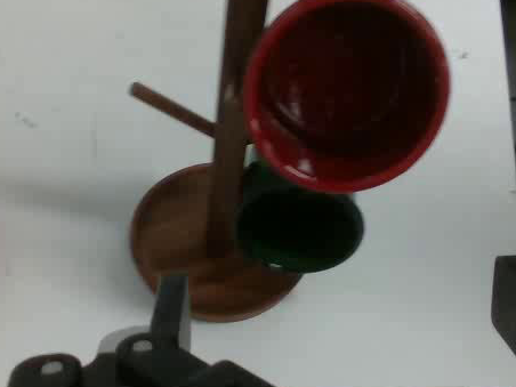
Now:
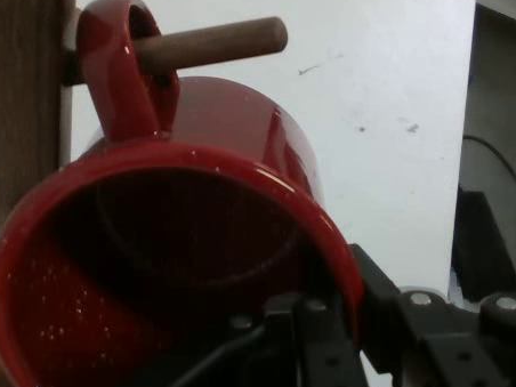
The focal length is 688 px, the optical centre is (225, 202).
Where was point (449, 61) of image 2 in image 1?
[481, 3]
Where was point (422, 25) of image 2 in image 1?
out of view
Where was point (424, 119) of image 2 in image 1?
[469, 47]
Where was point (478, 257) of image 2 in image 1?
out of view
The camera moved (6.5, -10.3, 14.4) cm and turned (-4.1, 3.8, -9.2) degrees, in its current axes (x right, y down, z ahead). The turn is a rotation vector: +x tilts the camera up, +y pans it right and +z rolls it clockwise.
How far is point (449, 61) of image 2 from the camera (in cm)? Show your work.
In image 1: (481, 3)
Lens distortion: small
With the camera's turn undone = (481, 3) rotated by (4.1, -3.8, 9.2) degrees = (467, -6)
Disparity in y = -6 - 61 = -67 px
Pixels from centre = -6 - 202 = -208 px
Depth = (focal length × move down - pixels from centre × move ahead) / disparity = (688 × (-10.3) - (-208) × 14.4) / (-67) = (-7086.4 - (-2995.2)) / (-67) = -4091.2 / (-67) = 61.1 cm
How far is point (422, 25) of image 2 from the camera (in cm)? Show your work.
In image 1: out of view, so can't triangulate
Depth by eye ≈ 63.6 cm
